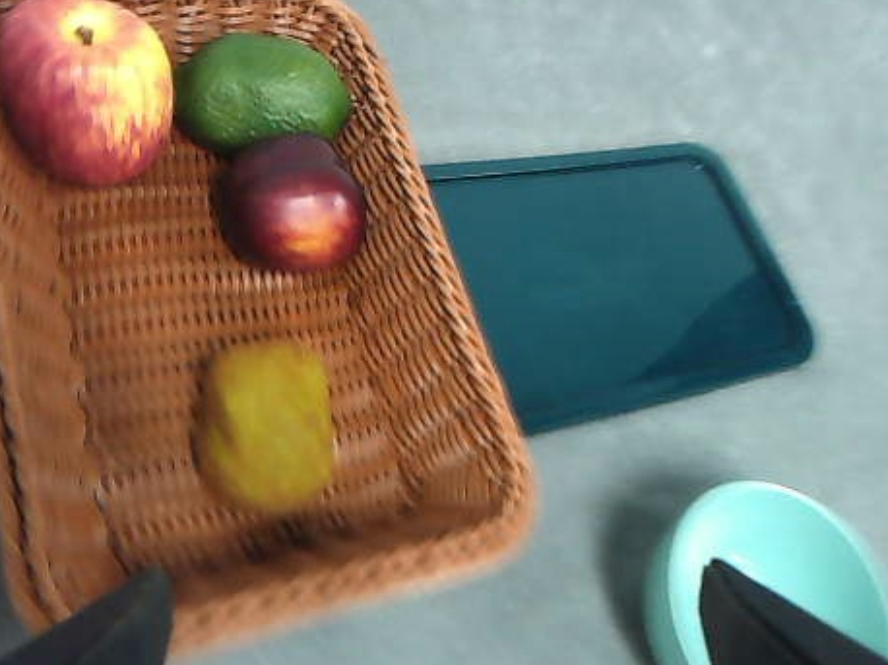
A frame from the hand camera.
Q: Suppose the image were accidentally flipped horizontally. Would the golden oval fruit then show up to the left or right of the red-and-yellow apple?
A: left
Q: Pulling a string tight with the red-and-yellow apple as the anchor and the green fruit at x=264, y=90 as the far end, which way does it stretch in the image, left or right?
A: right
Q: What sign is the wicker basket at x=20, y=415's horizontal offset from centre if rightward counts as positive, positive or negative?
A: negative
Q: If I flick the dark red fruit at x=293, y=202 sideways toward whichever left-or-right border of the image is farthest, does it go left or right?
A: right
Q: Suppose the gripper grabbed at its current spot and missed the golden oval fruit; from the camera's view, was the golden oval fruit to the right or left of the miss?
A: left
